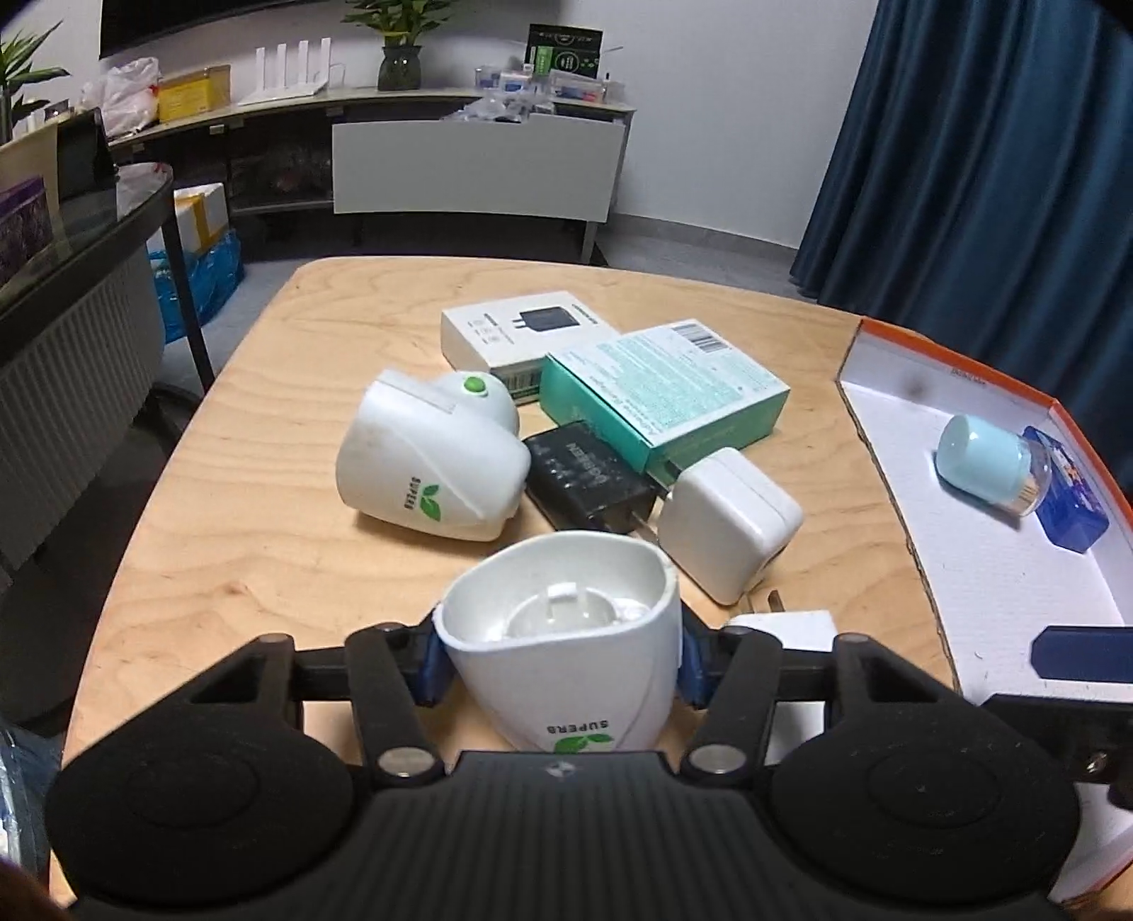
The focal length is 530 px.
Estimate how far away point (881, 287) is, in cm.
116.2
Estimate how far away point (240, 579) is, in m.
0.160
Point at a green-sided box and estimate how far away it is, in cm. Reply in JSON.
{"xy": [670, 394], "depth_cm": 21.7}
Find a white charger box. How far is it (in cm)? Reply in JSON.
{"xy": [726, 519], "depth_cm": 16.3}
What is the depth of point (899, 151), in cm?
100.0
